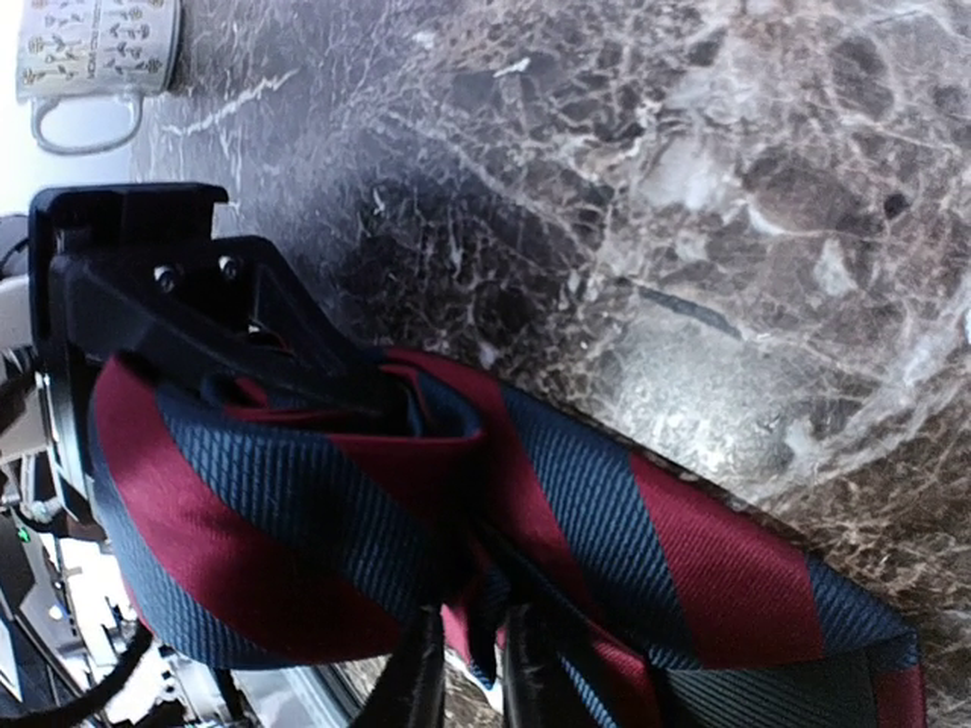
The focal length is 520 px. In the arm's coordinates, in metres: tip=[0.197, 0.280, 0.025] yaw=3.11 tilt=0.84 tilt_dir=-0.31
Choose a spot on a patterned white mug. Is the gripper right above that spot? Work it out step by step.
Patterned white mug: pixel (82, 49)
Where the gripper would land: (529, 593)
Gap right in the image ≈ -0.313 m
Gap up in the image ≈ 0.222 m
Image right, in the arm's axes = (cos(yaw), sin(yaw)) = (cos(3.11), sin(3.11)) = (-1.000, 0.032)
Image up, in the arm's axes = (-sin(yaw), cos(yaw)) = (-0.032, -1.000)
Move = gap right × image right + gap up × image up = -0.313 × (-1.000, 0.032) + 0.222 × (-0.032, -1.000) = (0.306, -0.232) m
Target = tip + move = (0.197, 0.280) + (0.306, -0.232) = (0.503, 0.048) m
Length of the move = √(0.306² + (-0.232)²) = 0.384 m
Lined up (within 0.02 m)? 0.384 ≥ 0.02, so no
